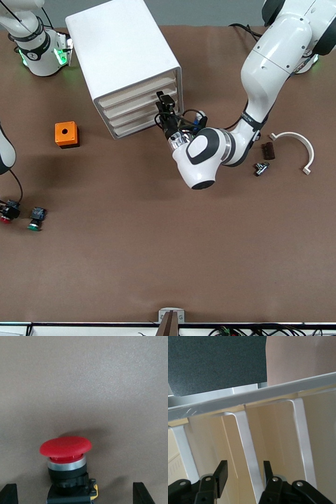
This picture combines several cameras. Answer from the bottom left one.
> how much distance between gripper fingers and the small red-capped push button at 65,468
0.024 m
